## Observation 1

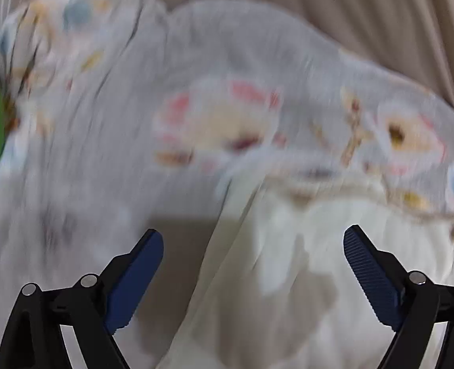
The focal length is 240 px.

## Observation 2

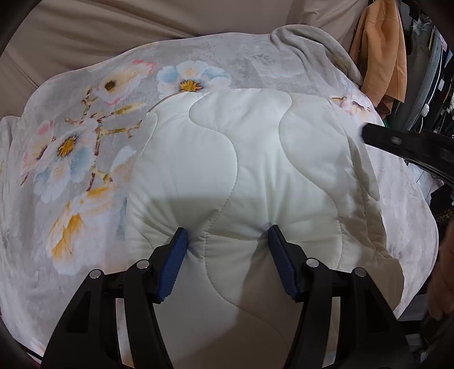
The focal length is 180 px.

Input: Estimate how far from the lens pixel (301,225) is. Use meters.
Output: 0.117 m
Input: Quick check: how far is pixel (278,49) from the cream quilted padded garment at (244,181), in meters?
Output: 0.527 m
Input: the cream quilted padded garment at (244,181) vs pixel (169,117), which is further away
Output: pixel (169,117)
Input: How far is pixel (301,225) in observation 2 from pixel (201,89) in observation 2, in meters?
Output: 0.345 m
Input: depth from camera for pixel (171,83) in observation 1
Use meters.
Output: 0.367 m
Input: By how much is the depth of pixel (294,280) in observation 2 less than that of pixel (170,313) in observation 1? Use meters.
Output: 0.140 m
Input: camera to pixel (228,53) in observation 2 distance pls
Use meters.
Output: 0.393 m
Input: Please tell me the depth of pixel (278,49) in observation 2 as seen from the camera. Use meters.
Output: 0.405 m
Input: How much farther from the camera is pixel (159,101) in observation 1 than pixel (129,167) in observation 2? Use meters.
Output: 0.102 m
